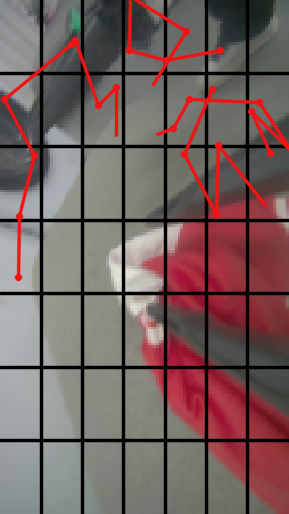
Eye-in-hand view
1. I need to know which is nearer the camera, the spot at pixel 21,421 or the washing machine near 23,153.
spot at pixel 21,421
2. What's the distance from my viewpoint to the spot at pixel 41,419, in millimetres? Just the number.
382
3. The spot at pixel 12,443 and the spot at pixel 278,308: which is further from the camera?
spot at pixel 12,443
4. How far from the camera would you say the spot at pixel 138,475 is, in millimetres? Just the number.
183
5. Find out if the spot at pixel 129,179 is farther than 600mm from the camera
No
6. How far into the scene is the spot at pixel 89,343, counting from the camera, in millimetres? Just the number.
280
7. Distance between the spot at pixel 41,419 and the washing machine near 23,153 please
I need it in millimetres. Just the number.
1004
